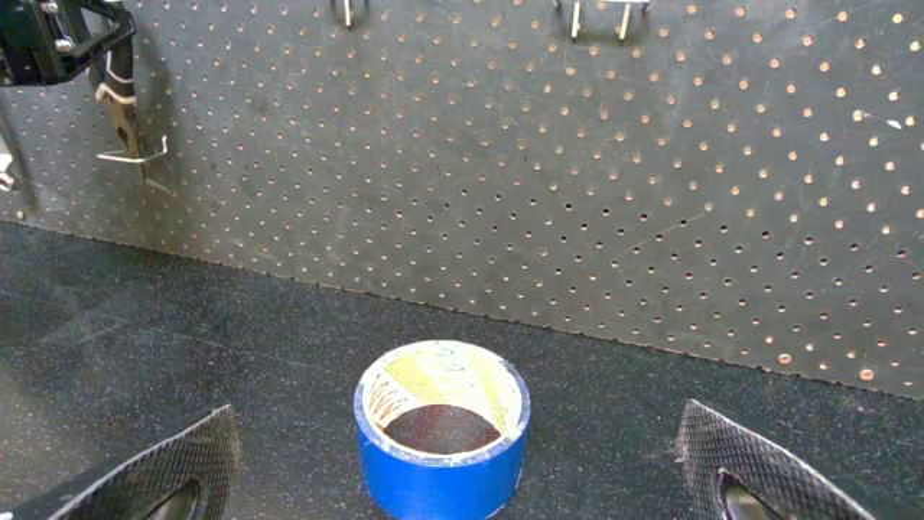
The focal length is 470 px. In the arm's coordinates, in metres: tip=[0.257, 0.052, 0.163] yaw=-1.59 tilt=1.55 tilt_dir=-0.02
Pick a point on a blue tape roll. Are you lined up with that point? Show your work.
Blue tape roll: pixel (422, 484)
Where the gripper would land, going straight down: below the picture
Offset right in the picture ≈ -0.013 m
Offset up in the picture ≈ 0.072 m
Picture right, in the arm's axes = (cos(yaw), sin(yaw)) = (cos(-1.59), sin(-1.59)) = (-0.019, -1.000)
Picture up, in the arm's axes = (-sin(yaw), cos(yaw)) = (1.000, -0.019)
Move = offset right × picture right + offset up × picture up = -0.013 × (-0.019, -1.000) + 0.072 × (1.000, -0.019) = (0.072, 0.012) m
Target = tip + move = (0.257, 0.052) + (0.072, 0.012) = (0.329, 0.064) m
Distance to move = √(0.072² + 0.012²) = 0.073 m
Lined up (within 0.02 m)? 0.073 ≥ 0.02, so no
